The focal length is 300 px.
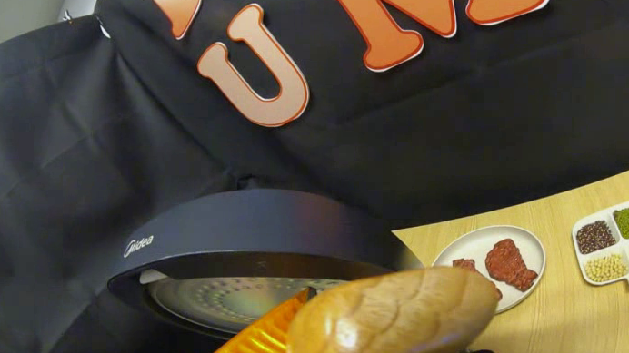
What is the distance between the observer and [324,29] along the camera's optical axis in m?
0.48

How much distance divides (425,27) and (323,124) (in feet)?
1.02

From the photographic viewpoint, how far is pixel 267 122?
675mm

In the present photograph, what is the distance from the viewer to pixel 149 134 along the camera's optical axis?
31.03 inches

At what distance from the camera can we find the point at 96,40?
25.92 inches

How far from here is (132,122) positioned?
0.77 meters

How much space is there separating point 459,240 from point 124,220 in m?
1.02

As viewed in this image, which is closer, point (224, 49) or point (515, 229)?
point (515, 229)

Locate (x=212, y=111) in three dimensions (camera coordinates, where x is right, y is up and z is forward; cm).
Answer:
(-27.5, 19.5, 72.9)

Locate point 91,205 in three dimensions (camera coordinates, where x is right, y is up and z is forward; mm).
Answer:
(-745, -123, 758)

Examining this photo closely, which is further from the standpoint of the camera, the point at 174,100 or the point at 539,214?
the point at 174,100

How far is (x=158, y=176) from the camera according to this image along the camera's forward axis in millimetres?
858

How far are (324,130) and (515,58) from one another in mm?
423

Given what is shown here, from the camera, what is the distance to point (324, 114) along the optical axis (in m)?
0.60

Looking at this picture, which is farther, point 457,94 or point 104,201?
point 104,201

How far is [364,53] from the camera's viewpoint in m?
0.48

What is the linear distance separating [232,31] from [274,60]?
0.432 ft

